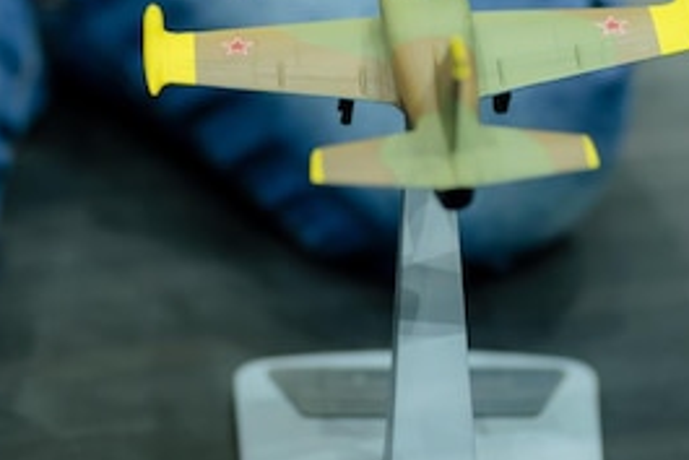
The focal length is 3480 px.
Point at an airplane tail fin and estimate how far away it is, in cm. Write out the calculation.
Pixel: (453, 162)
Edges: (310, 165), (596, 152)
Apparent span = √((596 − 310)² + (165 − 152)²) = 286 px
Actual span ≈ 6.7 cm
Distance from the camera = focal length × actual span ÷ apparent span = 3480 × 6.7 ÷ 286 = 81.5 cm
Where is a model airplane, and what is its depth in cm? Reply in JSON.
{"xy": [430, 61], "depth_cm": 84.2}
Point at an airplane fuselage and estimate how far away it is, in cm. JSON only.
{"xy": [425, 11], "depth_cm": 85.7}
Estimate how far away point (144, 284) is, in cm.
112.5
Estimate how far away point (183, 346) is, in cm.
108.5
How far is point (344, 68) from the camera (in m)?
0.852
